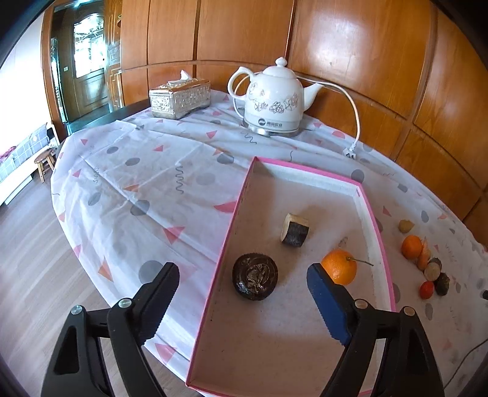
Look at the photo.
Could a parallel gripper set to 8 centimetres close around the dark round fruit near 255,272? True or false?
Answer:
True
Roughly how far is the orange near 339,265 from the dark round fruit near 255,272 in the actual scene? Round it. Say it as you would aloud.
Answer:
Eight centimetres
